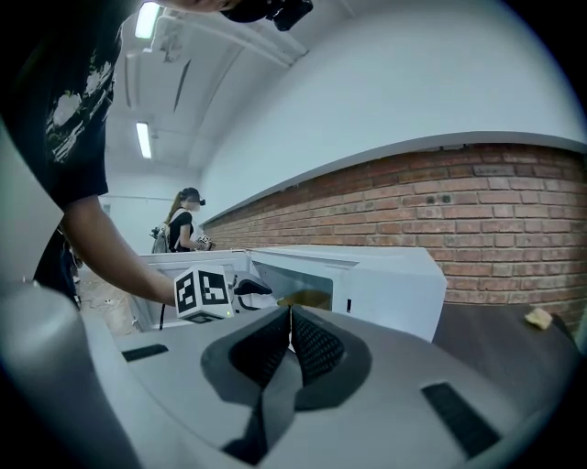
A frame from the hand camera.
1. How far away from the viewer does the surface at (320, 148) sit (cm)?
About 67.0 cm.
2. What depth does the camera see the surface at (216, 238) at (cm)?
About 242.7 cm.
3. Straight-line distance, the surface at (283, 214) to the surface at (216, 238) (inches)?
About 75.7 in.
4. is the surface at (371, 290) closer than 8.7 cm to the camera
No.
